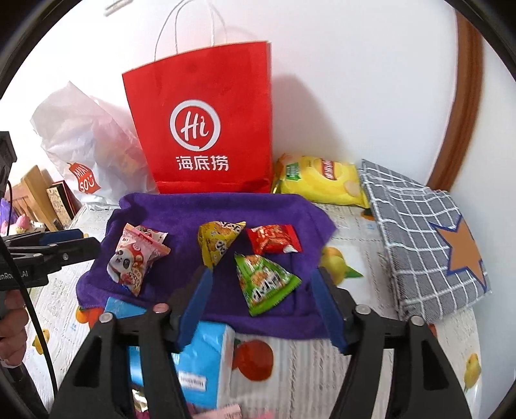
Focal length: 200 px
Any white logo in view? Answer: Yes
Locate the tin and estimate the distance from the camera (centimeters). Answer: I can't find the tin in this picture.
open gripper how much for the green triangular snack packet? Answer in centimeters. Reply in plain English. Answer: 6.0 centimeters wide.
